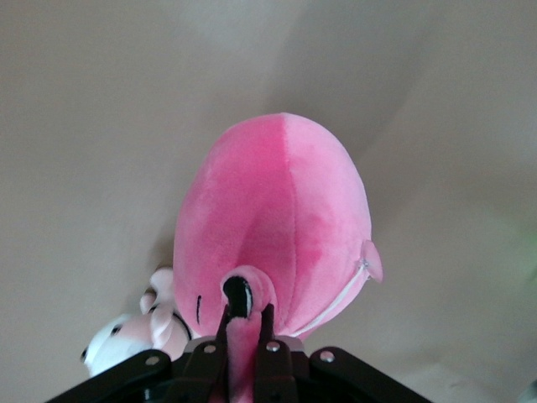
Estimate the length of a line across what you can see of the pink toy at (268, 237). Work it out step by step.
Real size ≈ 13.2 cm
Endpoints: (184, 316), (351, 161)
Size in the image = √((351 − 184)² + (316 − 161)²) = 228 px
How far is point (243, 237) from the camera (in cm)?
16.1
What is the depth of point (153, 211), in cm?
44.4
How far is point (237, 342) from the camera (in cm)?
12.6
